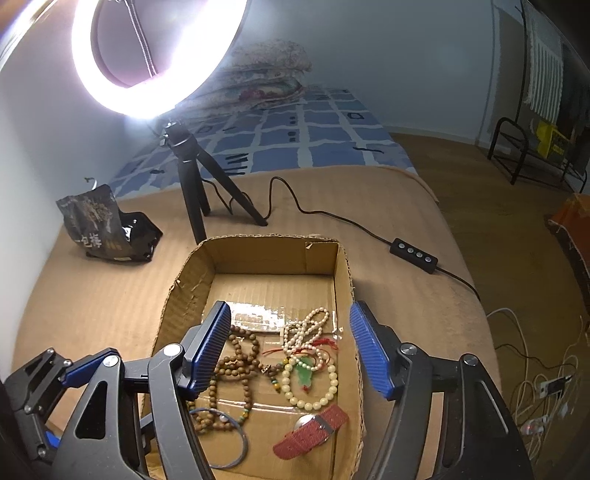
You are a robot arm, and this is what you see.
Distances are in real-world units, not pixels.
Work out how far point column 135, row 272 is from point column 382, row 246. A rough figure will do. approx 39 cm
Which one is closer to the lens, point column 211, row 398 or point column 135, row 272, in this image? Looks like point column 211, row 398.
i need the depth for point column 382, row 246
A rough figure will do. It's roughly 30 cm from the lens.
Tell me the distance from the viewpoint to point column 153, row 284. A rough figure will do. 29 cm or so.
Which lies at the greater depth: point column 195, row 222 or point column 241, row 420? Point column 195, row 222 is more distant.
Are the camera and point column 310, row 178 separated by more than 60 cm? no
